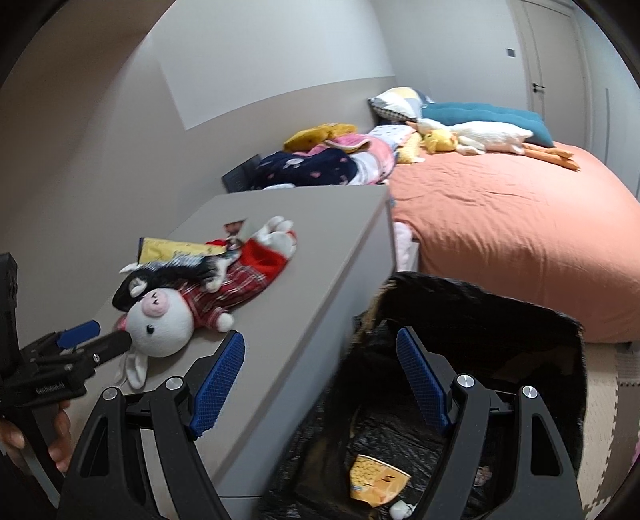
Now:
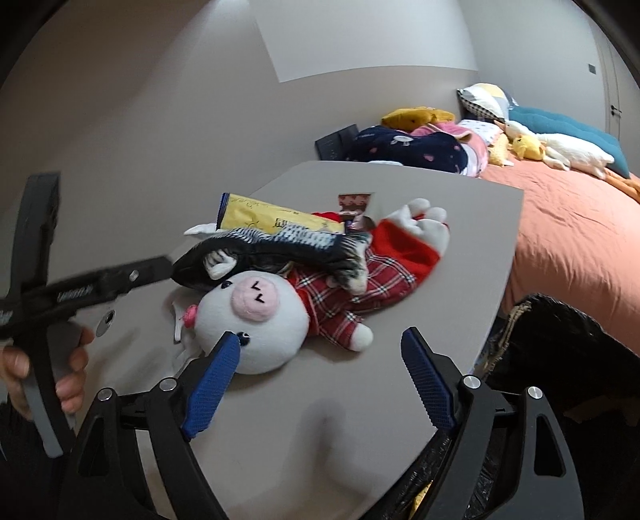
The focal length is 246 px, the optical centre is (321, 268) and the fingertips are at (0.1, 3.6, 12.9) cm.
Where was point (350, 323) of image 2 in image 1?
[216, 313]
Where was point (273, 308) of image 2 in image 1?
[164, 307]
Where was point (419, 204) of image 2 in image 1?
[274, 221]
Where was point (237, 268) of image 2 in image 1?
[148, 288]
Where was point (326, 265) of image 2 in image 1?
[197, 277]
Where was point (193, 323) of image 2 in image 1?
[127, 329]
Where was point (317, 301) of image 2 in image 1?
[195, 301]
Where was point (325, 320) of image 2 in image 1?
[203, 314]
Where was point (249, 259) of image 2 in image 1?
[154, 281]
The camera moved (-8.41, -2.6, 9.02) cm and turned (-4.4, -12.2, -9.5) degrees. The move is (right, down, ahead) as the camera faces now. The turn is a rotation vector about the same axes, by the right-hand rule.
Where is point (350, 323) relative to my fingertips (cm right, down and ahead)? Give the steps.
Same point in image 1: (216, 313)
Lens distortion: too large to triangulate
Depth by eye ≈ 17.5 cm
Right of the camera = (x − centre x) × depth ÷ focal length = (350 − 321) × 17.5 ÷ 246 = 2.1 cm
Down from the camera = (y − centre y) × depth ÷ focal length = (323 − 268) × 17.5 ÷ 246 = 3.9 cm
From the fingertips = (right, down, depth) − fingertips = (2.1, 3.9, 17.5) − (0.1, 3.6, 12.9) = (2.0, 0.3, 4.6) cm
Between the fingers? no
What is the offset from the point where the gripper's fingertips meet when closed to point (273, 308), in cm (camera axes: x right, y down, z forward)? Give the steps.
Same point in image 1: (164, 307)
Lens distortion: too large to triangulate
Depth by eye ≈ 15.0 cm
Right of the camera = (x − centre x) × depth ÷ focal length = (273 − 321) × 15.0 ÷ 246 = -2.9 cm
Down from the camera = (y − centre y) × depth ÷ focal length = (308 − 268) × 15.0 ÷ 246 = 2.4 cm
From the fingertips = (right, down, depth) − fingertips = (-2.9, 2.4, 15.0) − (0.1, 3.6, 12.9) = (-3.0, -1.2, 2.1) cm
Between the fingers? no
